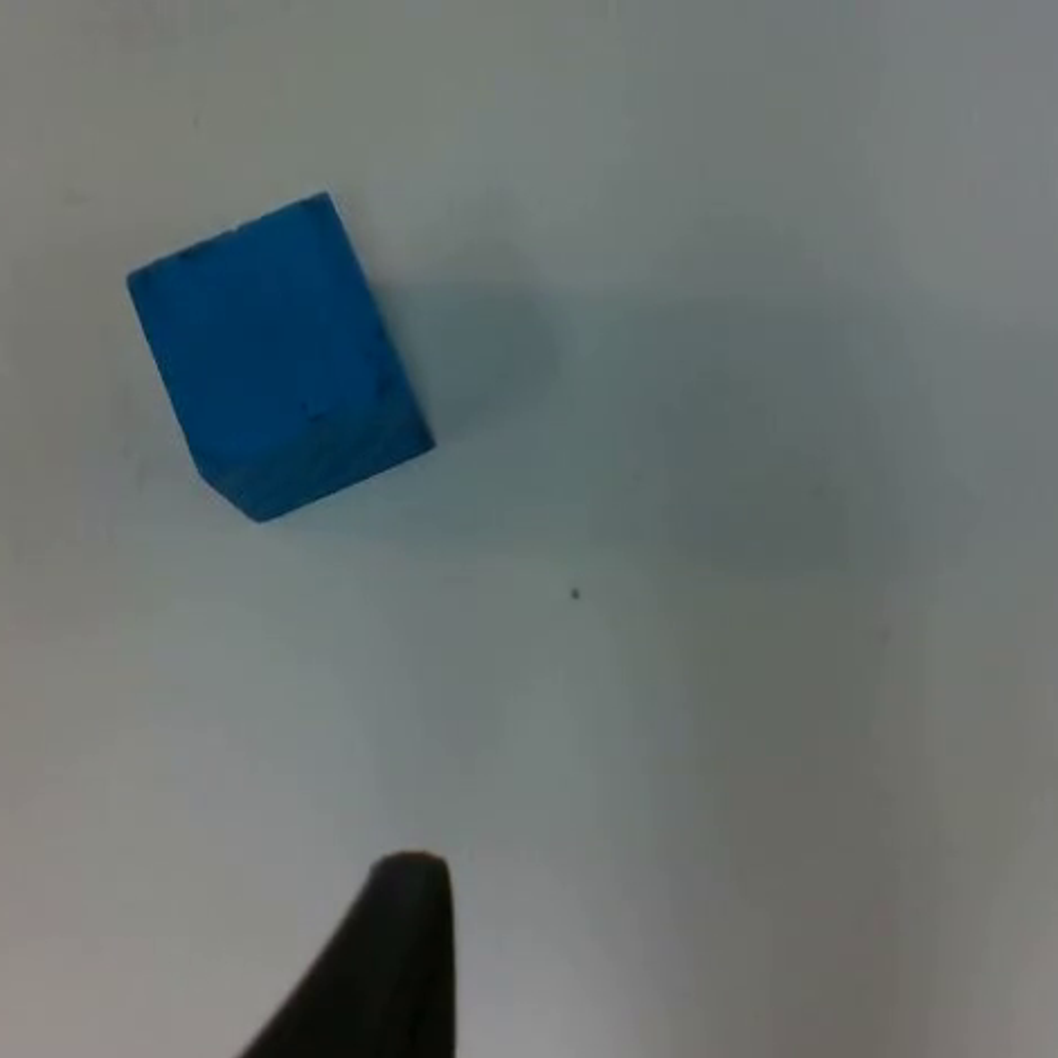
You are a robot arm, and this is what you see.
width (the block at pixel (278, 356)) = 4.9 cm
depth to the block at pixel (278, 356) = 29.6 cm
